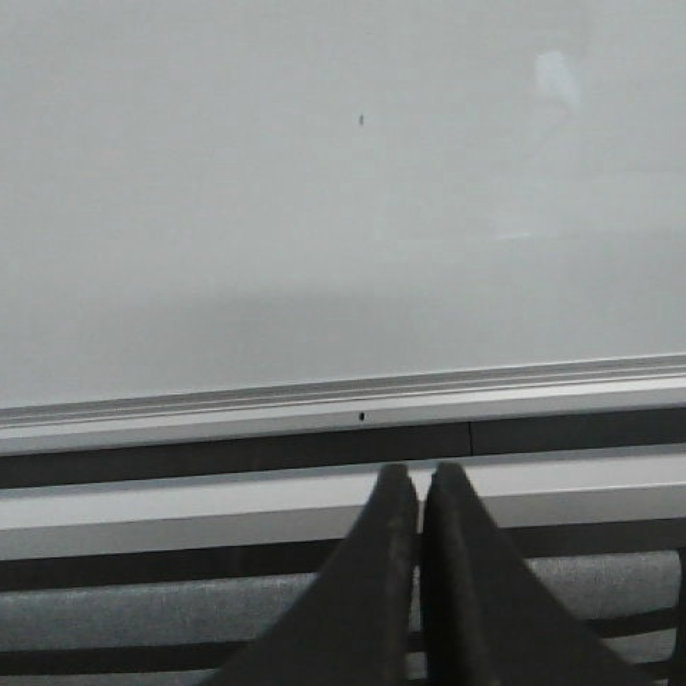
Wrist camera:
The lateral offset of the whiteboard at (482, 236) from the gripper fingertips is 1.8 cm to the right.
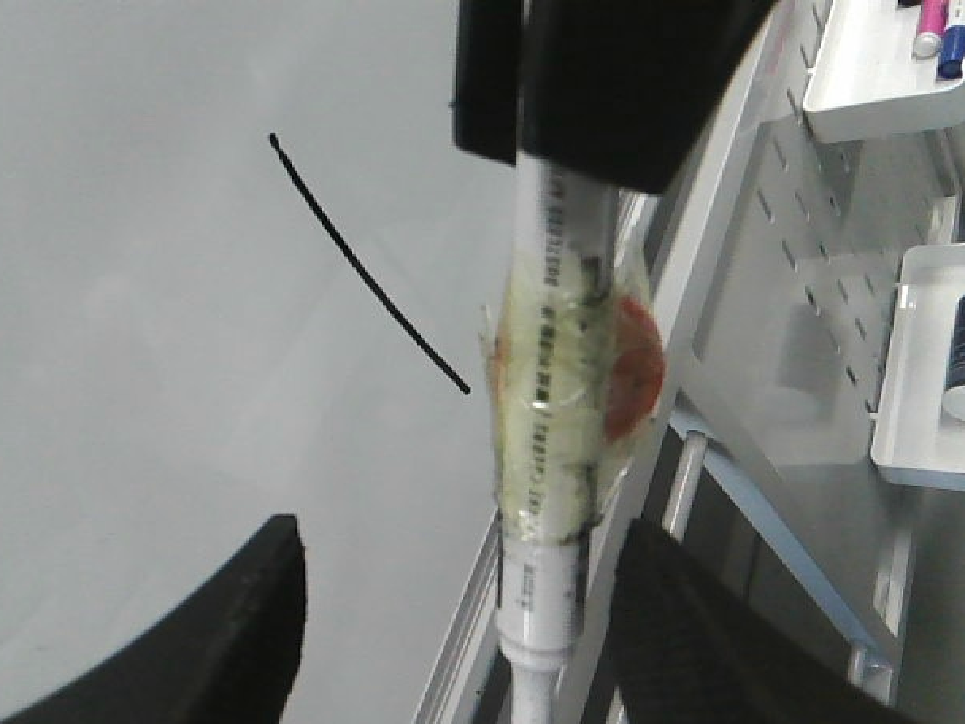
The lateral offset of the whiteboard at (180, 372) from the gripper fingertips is 6.0 cm to the left.
